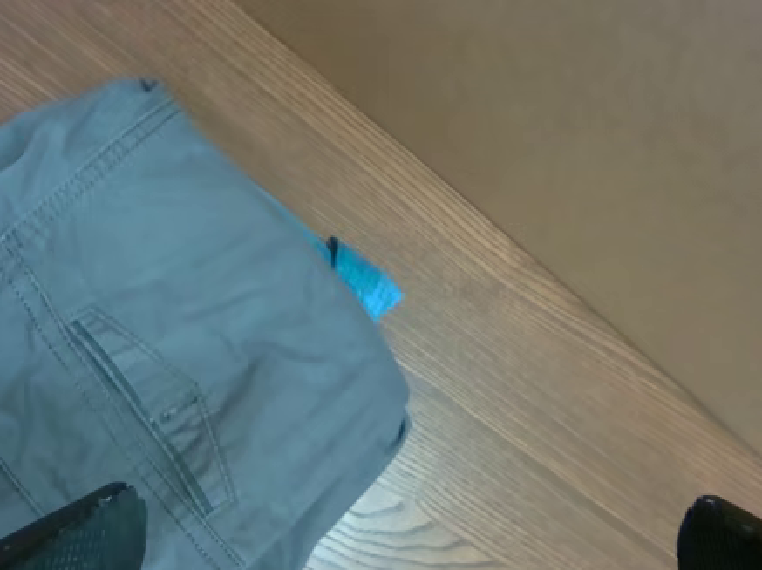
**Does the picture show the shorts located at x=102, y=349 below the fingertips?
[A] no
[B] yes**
A

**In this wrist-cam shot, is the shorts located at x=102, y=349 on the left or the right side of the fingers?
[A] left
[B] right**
A

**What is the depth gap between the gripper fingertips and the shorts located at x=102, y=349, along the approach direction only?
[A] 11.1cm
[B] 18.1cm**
B

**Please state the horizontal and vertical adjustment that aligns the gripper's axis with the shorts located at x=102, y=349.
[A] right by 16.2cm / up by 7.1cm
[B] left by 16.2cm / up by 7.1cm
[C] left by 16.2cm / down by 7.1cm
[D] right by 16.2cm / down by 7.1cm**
C

